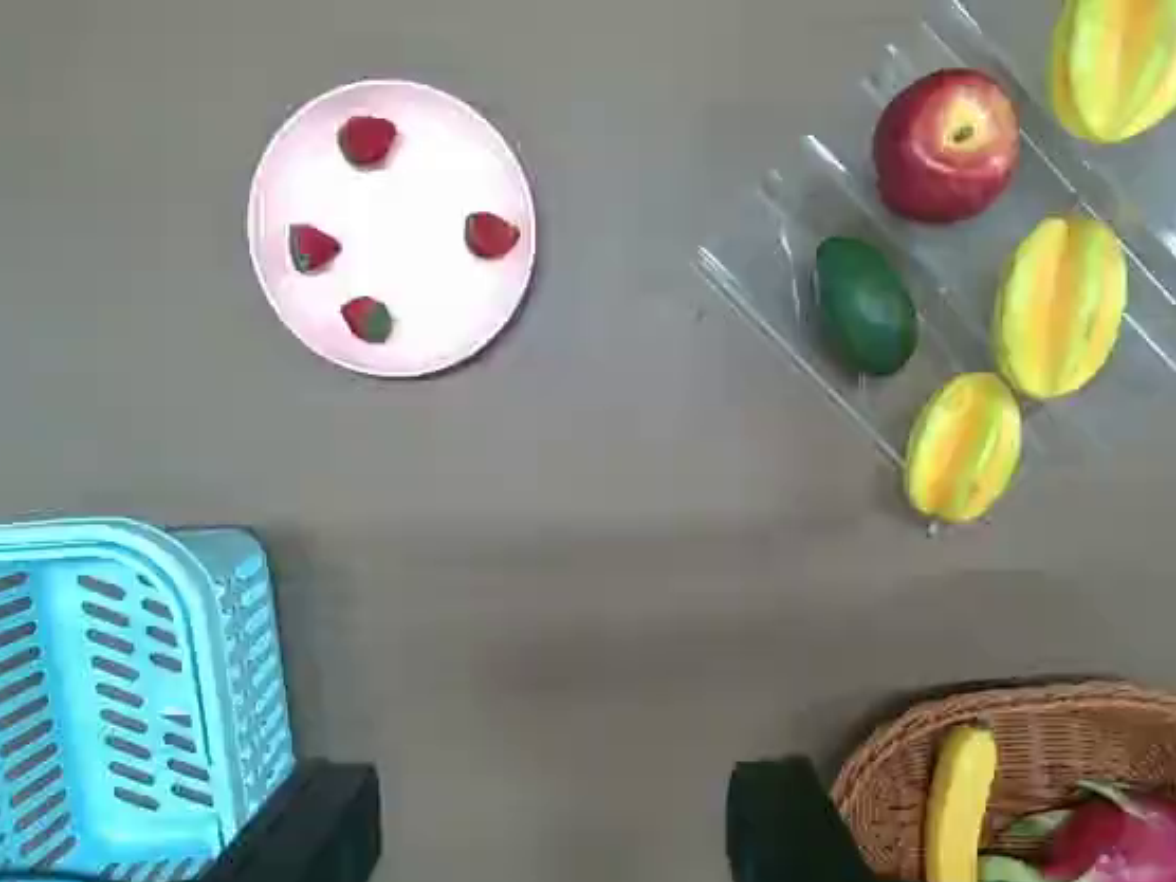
Q: Is the star fruit at pixel 961,445's width under 5.7 cm?
A: no
Q: Figure out whether the blue basket at pixel 79,699 or the star fruit at pixel 961,445 is nearer the camera.
A: star fruit
